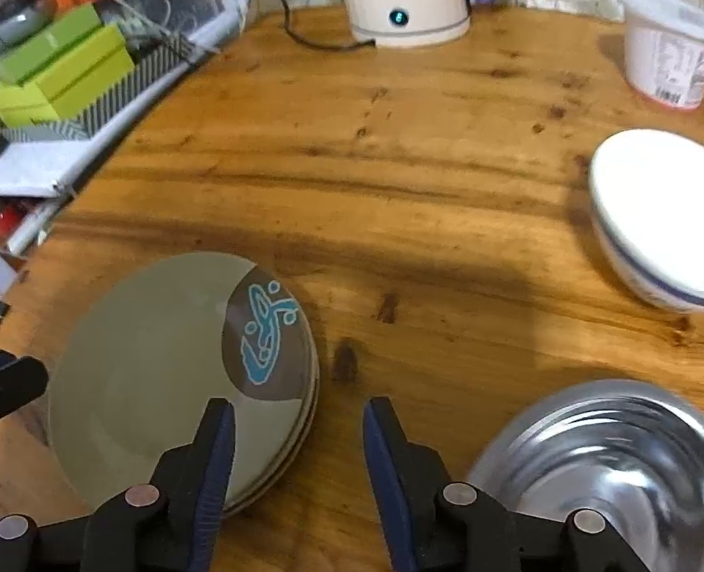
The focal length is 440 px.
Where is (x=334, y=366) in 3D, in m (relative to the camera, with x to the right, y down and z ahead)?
(-0.009, 0.041, 0.222)

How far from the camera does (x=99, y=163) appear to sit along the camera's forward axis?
47.9 centimetres

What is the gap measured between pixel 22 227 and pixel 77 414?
88.6cm

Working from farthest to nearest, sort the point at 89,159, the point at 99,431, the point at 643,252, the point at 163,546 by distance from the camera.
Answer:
the point at 89,159
the point at 99,431
the point at 643,252
the point at 163,546

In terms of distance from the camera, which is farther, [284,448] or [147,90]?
[147,90]

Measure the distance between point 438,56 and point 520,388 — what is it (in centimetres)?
34.9

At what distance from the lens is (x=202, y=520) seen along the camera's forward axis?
0.073 meters

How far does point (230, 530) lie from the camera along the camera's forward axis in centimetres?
17.8

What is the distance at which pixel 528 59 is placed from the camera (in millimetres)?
380

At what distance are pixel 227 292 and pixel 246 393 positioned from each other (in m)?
0.059

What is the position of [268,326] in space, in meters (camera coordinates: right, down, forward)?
(-0.040, 0.019, 0.207)

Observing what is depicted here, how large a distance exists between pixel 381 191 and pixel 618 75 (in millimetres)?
299

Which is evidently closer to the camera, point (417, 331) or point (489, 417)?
point (489, 417)

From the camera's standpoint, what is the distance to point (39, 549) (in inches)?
2.15

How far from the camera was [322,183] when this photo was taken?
309 mm

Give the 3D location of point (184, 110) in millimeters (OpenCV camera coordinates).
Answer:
(-178, -194, 431)

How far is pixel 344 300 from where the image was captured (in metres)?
0.246

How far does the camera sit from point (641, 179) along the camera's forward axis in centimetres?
19.3

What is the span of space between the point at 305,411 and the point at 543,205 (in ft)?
0.639

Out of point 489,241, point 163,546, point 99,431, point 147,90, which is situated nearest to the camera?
point 163,546

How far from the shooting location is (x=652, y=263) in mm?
157

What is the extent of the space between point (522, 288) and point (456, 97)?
20.2 centimetres

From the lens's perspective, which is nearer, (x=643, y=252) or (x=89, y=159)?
(x=643, y=252)
